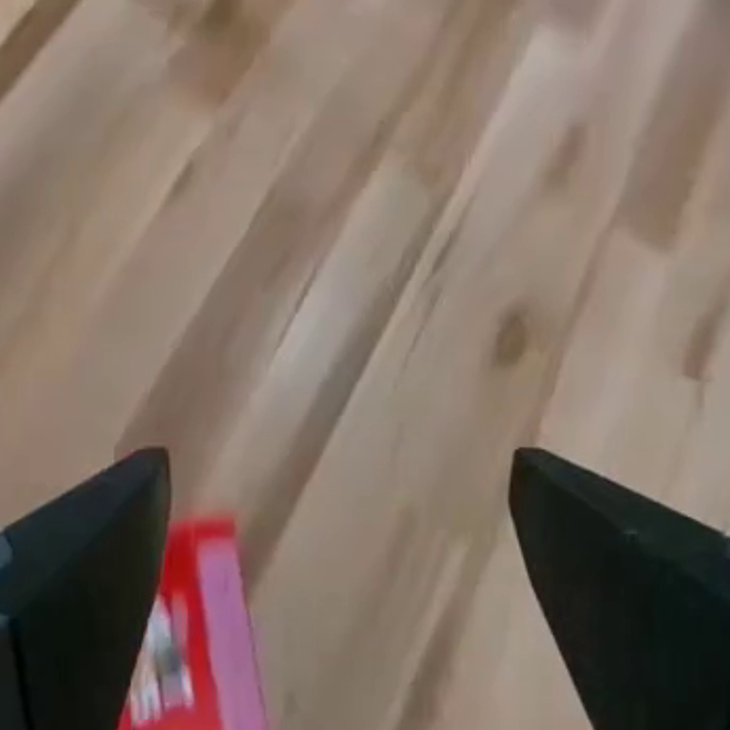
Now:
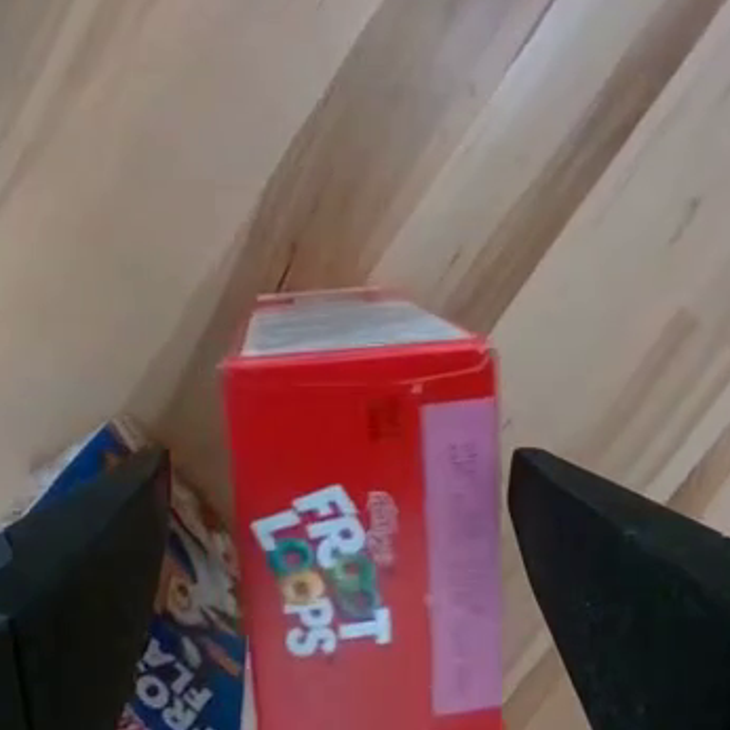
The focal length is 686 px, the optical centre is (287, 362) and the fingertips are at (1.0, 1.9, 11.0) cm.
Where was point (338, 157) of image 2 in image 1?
[168, 417]
